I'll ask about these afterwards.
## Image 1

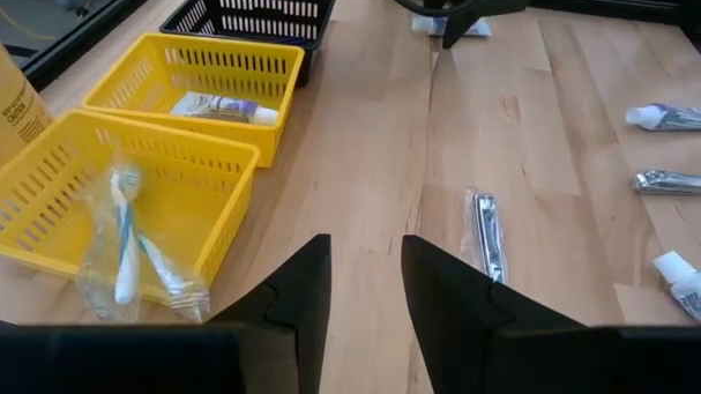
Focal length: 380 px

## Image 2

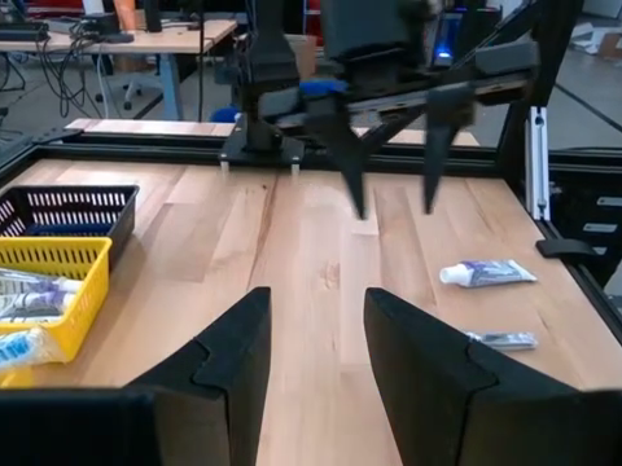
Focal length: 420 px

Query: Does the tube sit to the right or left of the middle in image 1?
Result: right
